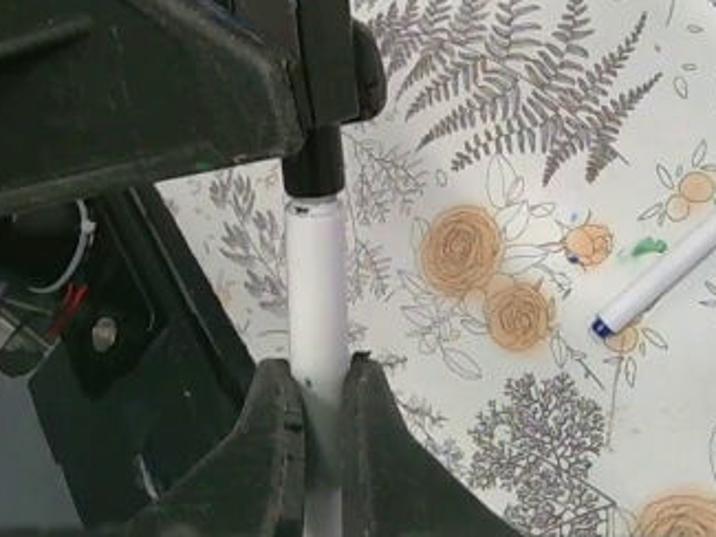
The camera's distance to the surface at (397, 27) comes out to 420 millimeters.
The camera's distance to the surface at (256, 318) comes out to 429 millimeters.
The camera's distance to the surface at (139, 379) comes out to 472 millimeters.
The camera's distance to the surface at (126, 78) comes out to 120 millimeters.
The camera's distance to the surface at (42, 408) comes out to 517 millimeters.
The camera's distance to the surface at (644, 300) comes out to 312 millimeters.
